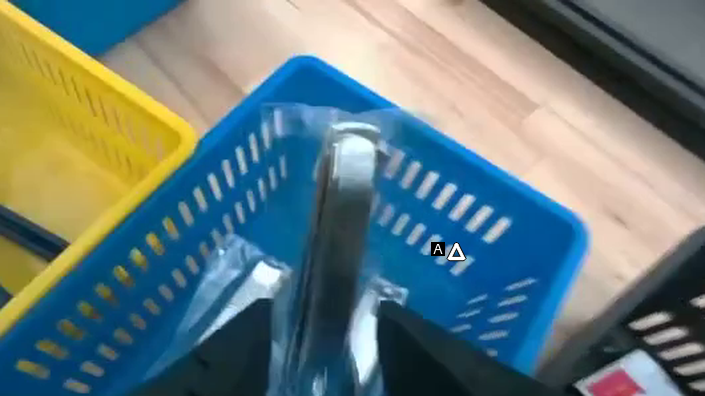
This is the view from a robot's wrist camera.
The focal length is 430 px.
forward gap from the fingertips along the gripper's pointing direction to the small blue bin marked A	2.2 inches
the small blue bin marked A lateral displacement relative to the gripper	right: 2.1 inches
